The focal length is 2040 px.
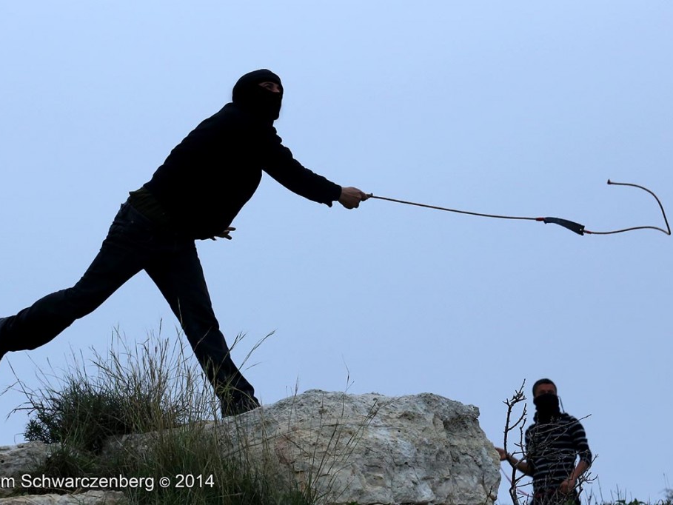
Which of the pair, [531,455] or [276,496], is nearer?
[276,496]

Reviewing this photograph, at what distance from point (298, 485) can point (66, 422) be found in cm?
240

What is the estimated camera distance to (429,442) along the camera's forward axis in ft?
38.1

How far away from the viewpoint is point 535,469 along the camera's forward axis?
45.3 feet

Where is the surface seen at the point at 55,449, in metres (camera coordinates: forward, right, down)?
(11.55, -1.59, 1.12)

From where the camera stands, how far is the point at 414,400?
1211 cm

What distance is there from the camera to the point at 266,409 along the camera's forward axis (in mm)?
11717

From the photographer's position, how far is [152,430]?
1066 cm

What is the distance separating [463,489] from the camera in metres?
11.7

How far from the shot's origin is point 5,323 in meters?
12.7

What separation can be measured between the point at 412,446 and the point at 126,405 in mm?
1729

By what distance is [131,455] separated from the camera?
1096cm

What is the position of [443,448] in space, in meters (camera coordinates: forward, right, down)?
(11.75, 0.62, 1.13)

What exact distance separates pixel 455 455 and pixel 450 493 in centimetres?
50

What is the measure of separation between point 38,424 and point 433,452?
2661mm

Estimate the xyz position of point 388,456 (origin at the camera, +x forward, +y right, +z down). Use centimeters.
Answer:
(1113, 28, 111)

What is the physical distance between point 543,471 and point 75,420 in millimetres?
3846

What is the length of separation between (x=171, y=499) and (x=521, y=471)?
394cm

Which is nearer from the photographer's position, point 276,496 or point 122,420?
point 276,496

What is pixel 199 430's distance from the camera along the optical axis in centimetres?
1045
